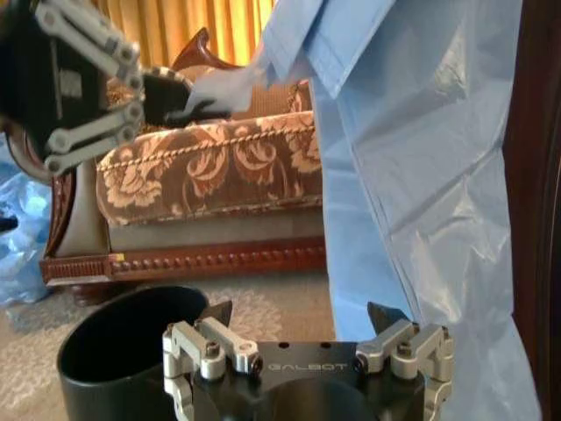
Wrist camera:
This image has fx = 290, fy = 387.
| camera-to-spot at <226, 283> distance | 110 centimetres |
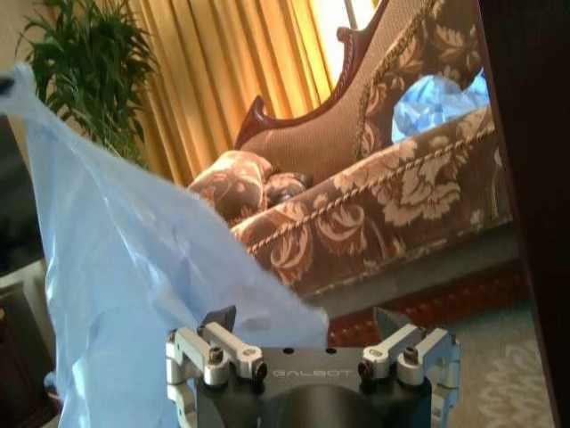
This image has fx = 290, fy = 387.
| camera-to-spot at <156, 103> distance | 254 centimetres |
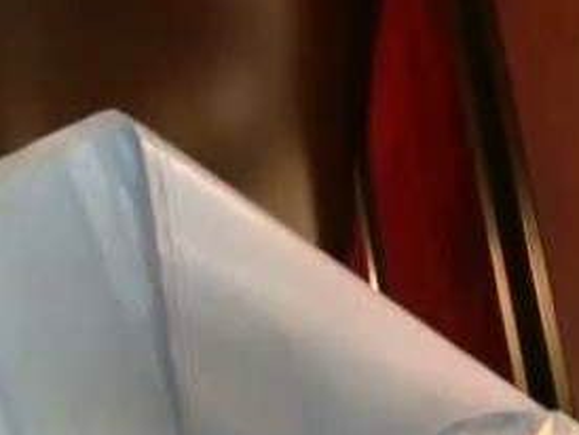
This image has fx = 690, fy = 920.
| camera-to-spot at <178, 338> distance | 21 centimetres |
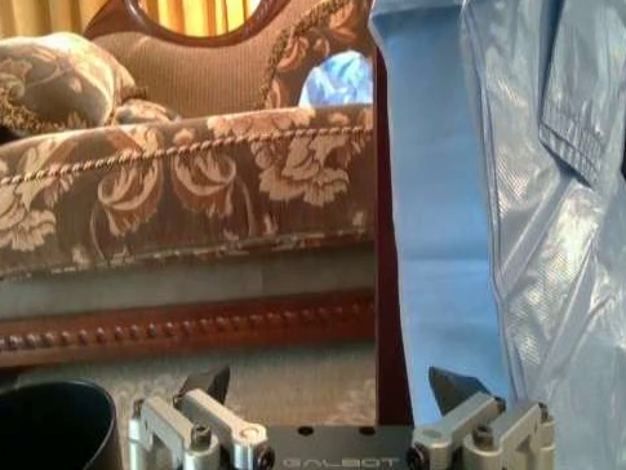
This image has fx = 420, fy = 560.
| camera-to-spot at <303, 376> distance | 100 centimetres |
